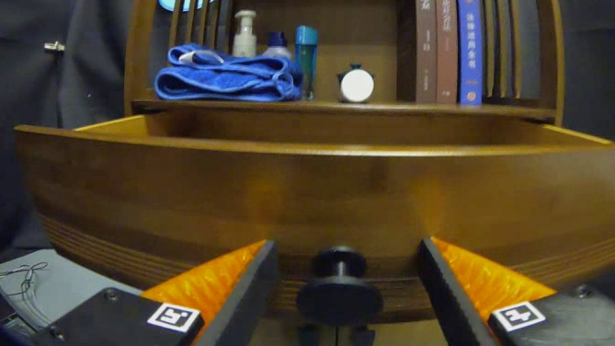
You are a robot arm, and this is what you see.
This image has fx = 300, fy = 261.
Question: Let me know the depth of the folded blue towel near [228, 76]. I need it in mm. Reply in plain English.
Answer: The camera depth at the folded blue towel near [228, 76] is 324 mm.

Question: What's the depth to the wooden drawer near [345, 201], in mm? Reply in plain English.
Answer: The distance between the lens and the wooden drawer near [345, 201] is 139 mm.

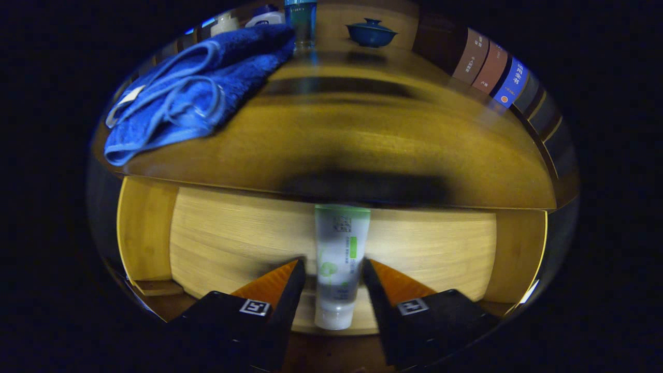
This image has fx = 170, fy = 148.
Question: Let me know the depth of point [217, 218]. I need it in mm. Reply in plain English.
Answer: The camera depth at point [217, 218] is 159 mm.

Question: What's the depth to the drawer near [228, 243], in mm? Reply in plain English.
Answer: The distance between the lens and the drawer near [228, 243] is 153 mm.

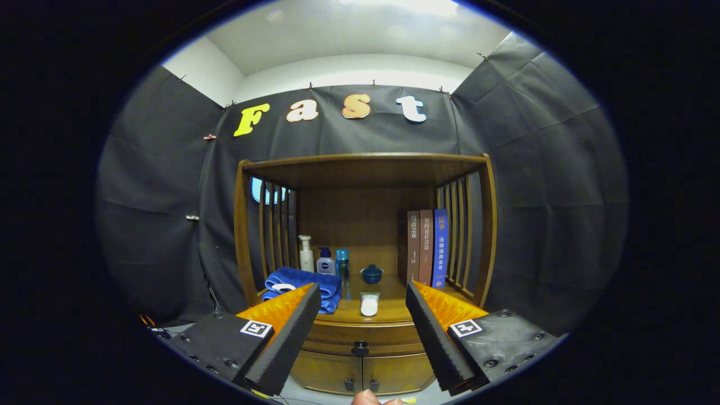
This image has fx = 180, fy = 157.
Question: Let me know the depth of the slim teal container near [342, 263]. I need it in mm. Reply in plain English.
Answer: The camera depth at the slim teal container near [342, 263] is 521 mm.

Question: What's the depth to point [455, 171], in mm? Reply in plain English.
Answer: The distance between the lens and point [455, 171] is 403 mm.

